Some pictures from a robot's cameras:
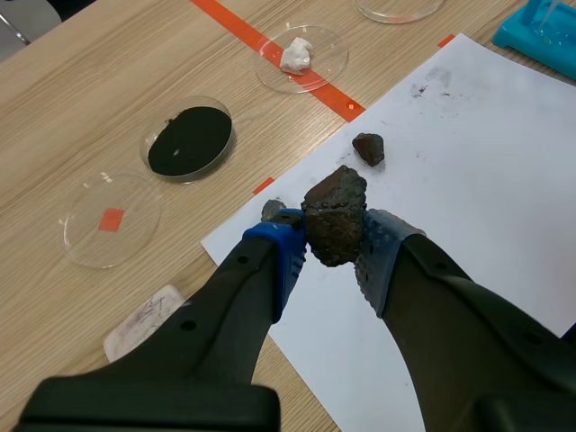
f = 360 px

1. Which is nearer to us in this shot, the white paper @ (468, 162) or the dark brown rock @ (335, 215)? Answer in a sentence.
Pretty sure it's the dark brown rock.
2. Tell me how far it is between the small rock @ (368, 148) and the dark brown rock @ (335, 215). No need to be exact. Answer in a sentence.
They're about 15 cm apart.
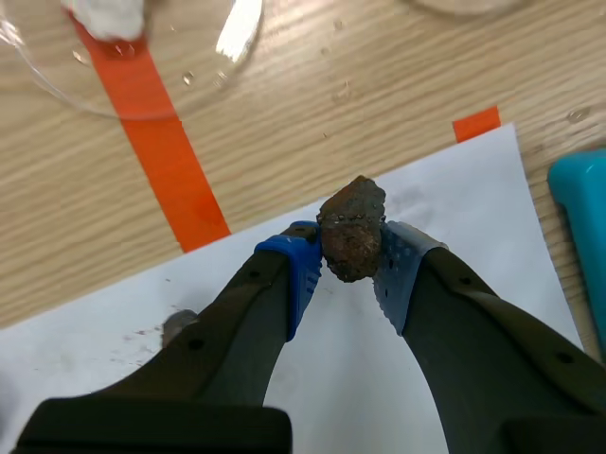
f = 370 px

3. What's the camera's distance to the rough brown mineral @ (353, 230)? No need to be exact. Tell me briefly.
About 14 cm from the camera.
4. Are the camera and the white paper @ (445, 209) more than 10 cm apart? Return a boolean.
True
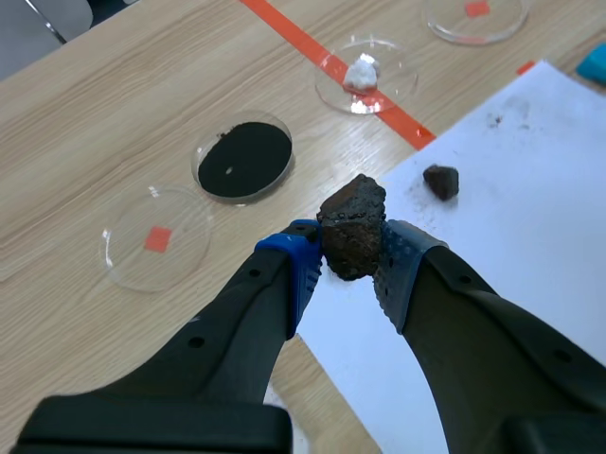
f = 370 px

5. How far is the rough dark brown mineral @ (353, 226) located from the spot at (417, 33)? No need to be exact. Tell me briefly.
Roughly 30 cm.
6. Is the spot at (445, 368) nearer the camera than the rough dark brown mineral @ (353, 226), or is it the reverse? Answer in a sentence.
It looks like the spot at (445, 368) is nearer.
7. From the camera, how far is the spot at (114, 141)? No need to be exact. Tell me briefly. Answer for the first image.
Looks like 34 cm.
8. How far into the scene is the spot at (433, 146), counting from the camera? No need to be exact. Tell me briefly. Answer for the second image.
Depth: 15 cm.
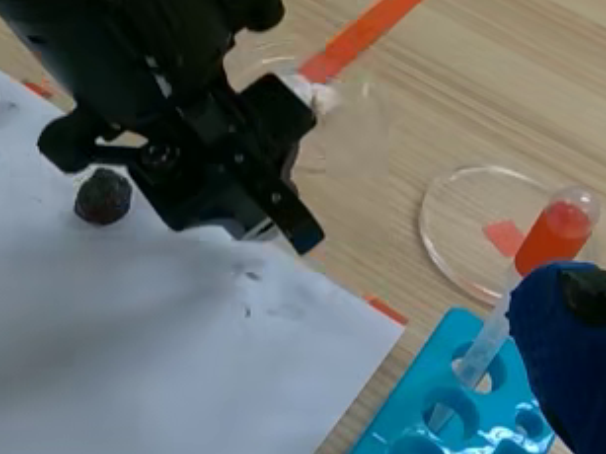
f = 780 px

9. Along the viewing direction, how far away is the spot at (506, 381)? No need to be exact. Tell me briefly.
Somewhere near 26 cm.
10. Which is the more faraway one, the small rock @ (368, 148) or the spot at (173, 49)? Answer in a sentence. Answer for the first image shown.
The spot at (173, 49) is further away.
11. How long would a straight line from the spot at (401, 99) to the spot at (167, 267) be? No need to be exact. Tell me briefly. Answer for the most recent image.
Straight line: 19 cm.
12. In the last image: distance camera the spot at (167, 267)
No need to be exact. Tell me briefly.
35 cm or so.
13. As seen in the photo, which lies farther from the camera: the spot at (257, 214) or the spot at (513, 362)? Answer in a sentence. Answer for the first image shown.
That would be the spot at (257, 214).
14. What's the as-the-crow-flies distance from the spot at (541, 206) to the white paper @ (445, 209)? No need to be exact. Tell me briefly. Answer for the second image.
4 cm or so.
